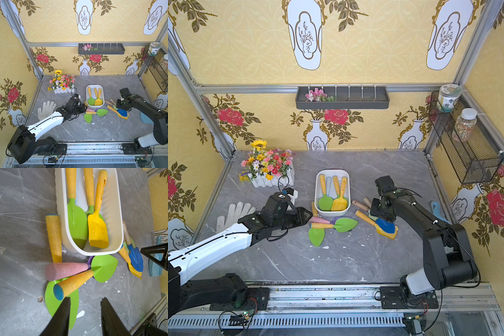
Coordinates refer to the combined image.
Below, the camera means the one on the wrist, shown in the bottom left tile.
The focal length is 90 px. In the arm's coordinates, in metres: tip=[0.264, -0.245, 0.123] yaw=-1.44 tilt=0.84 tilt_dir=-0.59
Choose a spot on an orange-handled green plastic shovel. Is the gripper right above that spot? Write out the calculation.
Orange-handled green plastic shovel: at (73, 283)
Going straight down, the gripper lands at: (58, 288)
Gap right in the image ≈ 0.029 m
Gap up in the image ≈ 0.004 m
Image right, in the arm's axes = (cos(yaw), sin(yaw)) = (cos(-1.44), sin(-1.44)) = (0.130, -0.991)
Image up, in the arm's axes = (-sin(yaw), cos(yaw)) = (0.991, 0.130)
Move = gap right * image right + gap up * image up = 0.029 * (0.130, -0.991) + 0.004 * (0.991, 0.130) = (0.008, -0.028) m
Goal = tip + move = (0.264, -0.245) + (0.008, -0.028) = (0.272, -0.273) m
Distance to move = sqrt(0.008^2 + (-0.028)^2) = 0.029 m
Lined up (within 0.02 m)? 0.029 >= 0.02, so no
